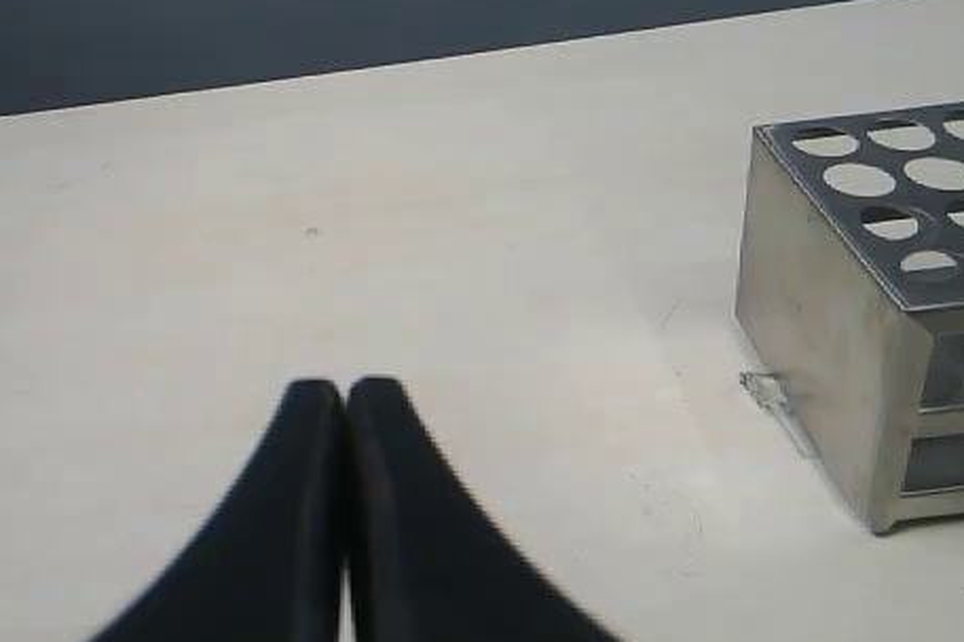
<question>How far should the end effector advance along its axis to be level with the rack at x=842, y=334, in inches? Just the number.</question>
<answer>7.8</answer>
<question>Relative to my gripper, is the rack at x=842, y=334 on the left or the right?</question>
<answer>right</answer>
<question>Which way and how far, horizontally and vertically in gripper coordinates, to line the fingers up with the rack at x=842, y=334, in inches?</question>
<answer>6.4 right and 3.7 down</answer>
